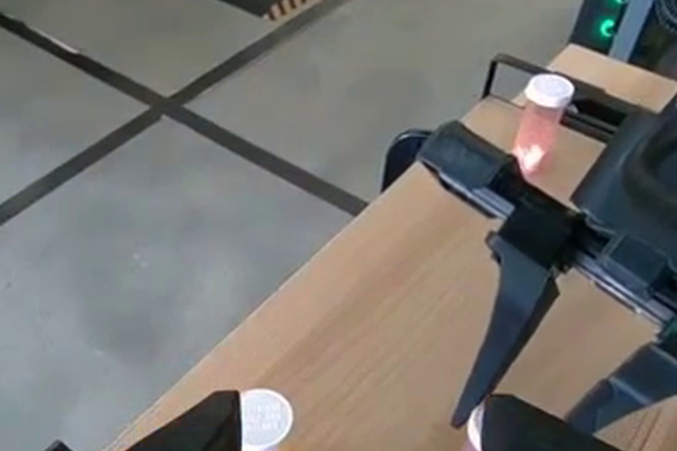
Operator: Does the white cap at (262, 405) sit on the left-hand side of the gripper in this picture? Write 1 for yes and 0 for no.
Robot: 1
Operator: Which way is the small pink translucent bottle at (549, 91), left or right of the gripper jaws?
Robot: Easy: right.
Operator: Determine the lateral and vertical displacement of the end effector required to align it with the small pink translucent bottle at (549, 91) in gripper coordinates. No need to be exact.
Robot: Move 13cm to the right and 5cm up.
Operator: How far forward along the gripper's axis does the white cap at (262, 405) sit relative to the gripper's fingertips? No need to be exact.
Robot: 13cm.
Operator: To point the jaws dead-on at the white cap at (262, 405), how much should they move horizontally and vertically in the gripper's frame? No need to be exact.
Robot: Move the gripper 3cm to the left and 7cm down.
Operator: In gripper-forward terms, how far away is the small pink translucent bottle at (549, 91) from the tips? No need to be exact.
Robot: Looks like 33cm.
